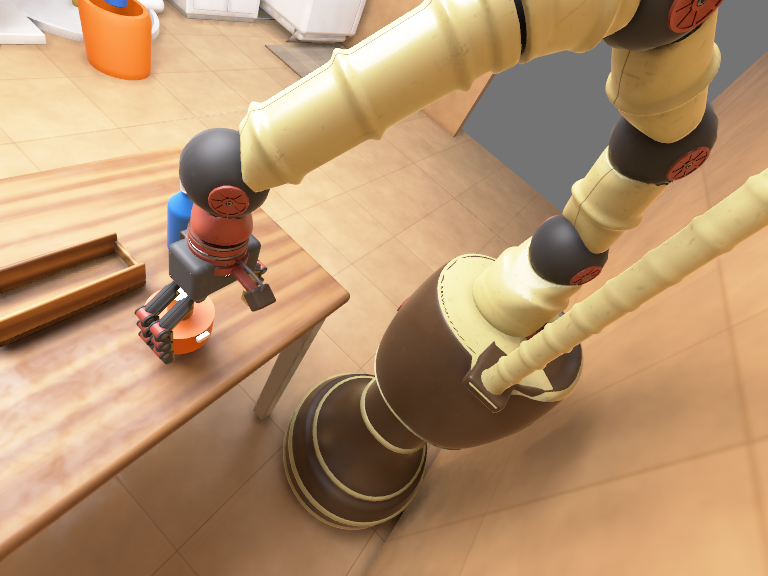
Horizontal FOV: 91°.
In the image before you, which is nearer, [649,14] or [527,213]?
[649,14]

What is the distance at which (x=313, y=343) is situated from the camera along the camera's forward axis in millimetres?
1707

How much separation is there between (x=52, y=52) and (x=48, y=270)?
2.377 m

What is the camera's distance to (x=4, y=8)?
2077mm

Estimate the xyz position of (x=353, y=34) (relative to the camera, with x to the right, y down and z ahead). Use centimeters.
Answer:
(-31.0, -257.5, 381.3)

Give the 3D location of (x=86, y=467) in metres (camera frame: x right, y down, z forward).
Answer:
(-0.408, 0.246, 0.515)

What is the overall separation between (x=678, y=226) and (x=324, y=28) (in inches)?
134.54

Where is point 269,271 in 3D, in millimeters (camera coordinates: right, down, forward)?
(-257, -37, 841)

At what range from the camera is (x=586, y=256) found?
60.9 centimetres

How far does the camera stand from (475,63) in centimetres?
30.0

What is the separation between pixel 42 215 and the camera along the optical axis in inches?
27.54

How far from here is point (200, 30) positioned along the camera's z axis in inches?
116.20

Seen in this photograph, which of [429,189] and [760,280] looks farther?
[429,189]

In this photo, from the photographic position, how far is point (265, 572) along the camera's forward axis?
1.157 meters

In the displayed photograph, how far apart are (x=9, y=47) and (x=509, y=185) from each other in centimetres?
364.3

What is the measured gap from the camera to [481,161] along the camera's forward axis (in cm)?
373.4

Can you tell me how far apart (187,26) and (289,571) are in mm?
3601

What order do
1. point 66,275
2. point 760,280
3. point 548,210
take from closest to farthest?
point 66,275 → point 760,280 → point 548,210

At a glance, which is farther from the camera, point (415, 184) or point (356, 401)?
point (415, 184)

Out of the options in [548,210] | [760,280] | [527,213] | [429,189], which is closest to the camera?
[760,280]

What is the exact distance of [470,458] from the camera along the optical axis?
50.94 inches

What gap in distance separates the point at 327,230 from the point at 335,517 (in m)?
1.466

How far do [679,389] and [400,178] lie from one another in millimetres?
2452
